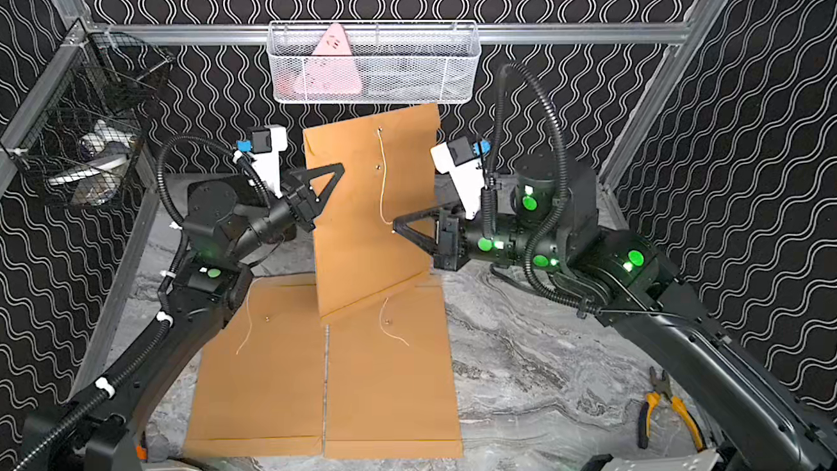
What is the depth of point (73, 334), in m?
0.93
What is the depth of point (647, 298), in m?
0.42
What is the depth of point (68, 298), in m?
0.92
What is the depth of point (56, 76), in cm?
83.5
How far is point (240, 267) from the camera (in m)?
0.60
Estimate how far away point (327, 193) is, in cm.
67.5
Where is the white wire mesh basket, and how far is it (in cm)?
(443, 62), 86.3 cm
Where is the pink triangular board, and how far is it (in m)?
(331, 69), 0.880 m
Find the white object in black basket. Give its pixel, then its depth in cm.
(104, 150), 88.4 cm
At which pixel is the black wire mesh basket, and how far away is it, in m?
(81, 144), 0.852 m
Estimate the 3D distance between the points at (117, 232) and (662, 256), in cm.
106.7
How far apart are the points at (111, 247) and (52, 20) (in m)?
0.47
